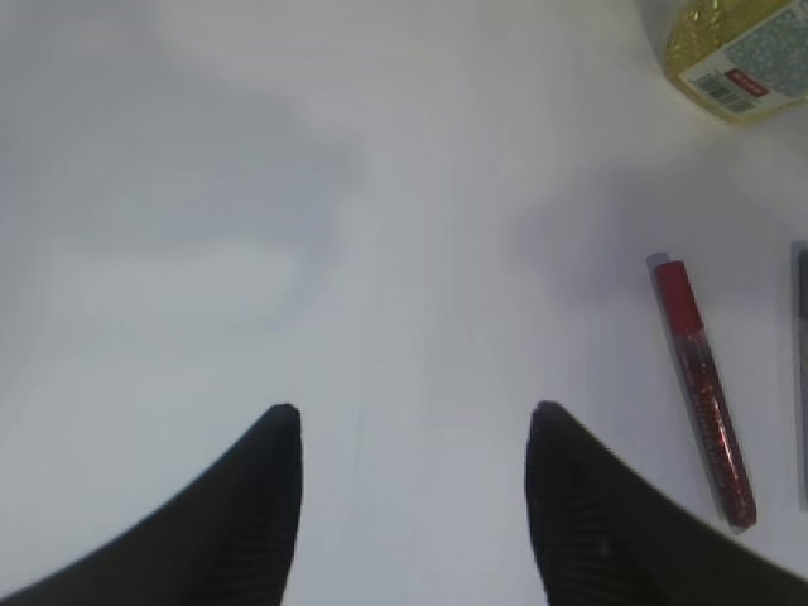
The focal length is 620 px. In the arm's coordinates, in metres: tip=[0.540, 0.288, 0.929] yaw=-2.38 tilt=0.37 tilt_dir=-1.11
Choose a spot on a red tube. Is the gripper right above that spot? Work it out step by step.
Red tube: pixel (695, 356)
Spot straight below the gripper: (368, 347)
Offset right in the image ≈ 0.147 m
Offset up in the image ≈ -0.002 m
Image right, in the arm's axes = (cos(yaw), sin(yaw)) = (cos(-2.38), sin(-2.38)) = (-0.724, -0.690)
Image up, in the arm's axes = (-sin(yaw), cos(yaw)) = (0.690, -0.724)
Move = offset right * image right + offset up * image up = 0.147 * (-0.724, -0.690) + (-0.002) * (0.690, -0.724) = (-0.108, -0.100) m
Target = tip + move = (0.540, 0.288) + (-0.108, -0.100) = (0.432, 0.188) m
Length of the move = sqrt((-0.108)^2 + (-0.100)^2) = 0.147 m
Lined up (within 0.02 m)? 0.147 >= 0.02, so no
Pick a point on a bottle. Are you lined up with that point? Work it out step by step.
Bottle: pixel (736, 56)
Spot straight below the gripper: (368, 347)
Offset right in the image ≈ 0.143 m
Offset up in the image ≈ 0.123 m
Image right, in the arm's axes = (cos(yaw), sin(yaw)) = (cos(-2.38), sin(-2.38)) = (-0.724, -0.690)
Image up, in the arm's axes = (-sin(yaw), cos(yaw)) = (0.690, -0.724)
Move = offset right * image right + offset up * image up = 0.143 * (-0.724, -0.690) + 0.123 * (0.690, -0.724) = (-0.019, -0.188) m
Target = tip + move = (0.540, 0.288) + (-0.019, -0.188) = (0.521, 0.100) m
Length of the move = sqrt((-0.019)^2 + (-0.188)^2) = 0.189 m
Lined up (within 0.02 m)? 0.189 >= 0.02, so no
